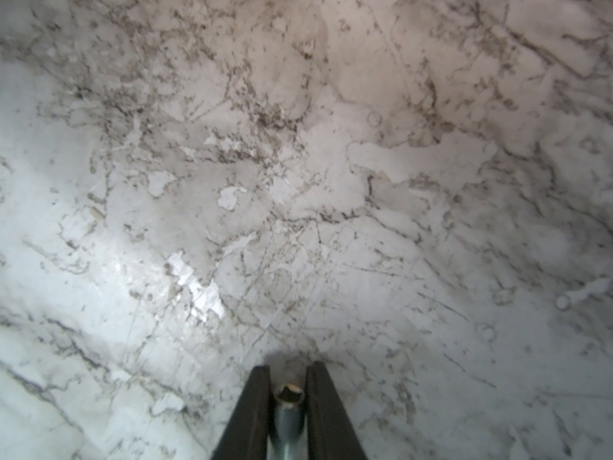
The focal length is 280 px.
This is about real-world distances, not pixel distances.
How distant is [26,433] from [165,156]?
0.11m

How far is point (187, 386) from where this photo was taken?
98mm

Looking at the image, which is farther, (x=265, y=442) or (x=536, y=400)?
(x=536, y=400)

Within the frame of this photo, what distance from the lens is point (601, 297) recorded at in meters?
0.10

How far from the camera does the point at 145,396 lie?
97mm

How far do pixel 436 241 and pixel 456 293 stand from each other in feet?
0.06

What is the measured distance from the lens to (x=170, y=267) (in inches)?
3.78

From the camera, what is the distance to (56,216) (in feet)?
0.31

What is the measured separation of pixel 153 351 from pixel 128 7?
0.11 m

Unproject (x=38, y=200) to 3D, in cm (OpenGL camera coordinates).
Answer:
(-9.5, 1.0, -9.3)

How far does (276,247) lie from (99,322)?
6.8cm

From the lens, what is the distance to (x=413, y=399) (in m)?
0.10

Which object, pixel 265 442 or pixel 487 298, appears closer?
pixel 265 442

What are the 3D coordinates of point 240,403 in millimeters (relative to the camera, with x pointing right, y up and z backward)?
(-18, -43, -75)

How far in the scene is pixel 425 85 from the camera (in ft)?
0.32

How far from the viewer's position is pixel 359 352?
0.329 ft

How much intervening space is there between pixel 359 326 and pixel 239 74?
91mm

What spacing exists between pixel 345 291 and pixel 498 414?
0.217 feet

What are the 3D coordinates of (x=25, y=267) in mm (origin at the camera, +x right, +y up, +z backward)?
(-100, -13, -94)

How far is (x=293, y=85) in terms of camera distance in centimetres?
9.5
